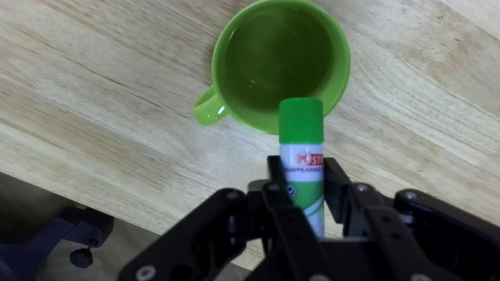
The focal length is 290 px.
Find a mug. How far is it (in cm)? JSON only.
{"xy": [282, 57], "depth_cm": 26.0}
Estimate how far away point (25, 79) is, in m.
0.29
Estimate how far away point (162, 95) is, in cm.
29.0
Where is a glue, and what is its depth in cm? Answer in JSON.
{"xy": [301, 109], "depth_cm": 15.9}
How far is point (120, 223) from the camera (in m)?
1.21
